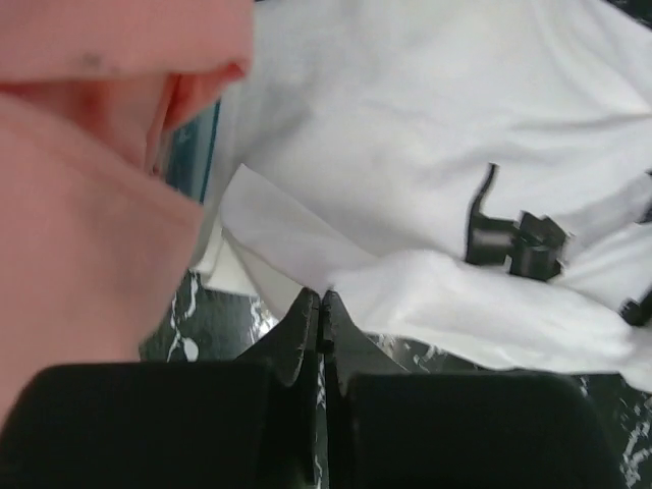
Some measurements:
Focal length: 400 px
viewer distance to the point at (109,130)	11.3 cm.
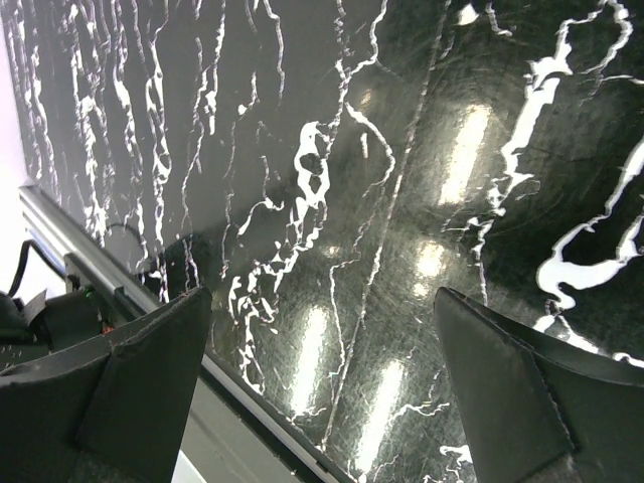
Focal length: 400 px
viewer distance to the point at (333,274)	21.5 cm.
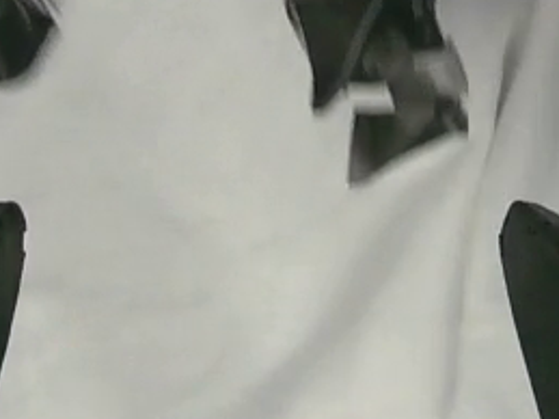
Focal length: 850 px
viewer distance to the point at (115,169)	35.3 cm.
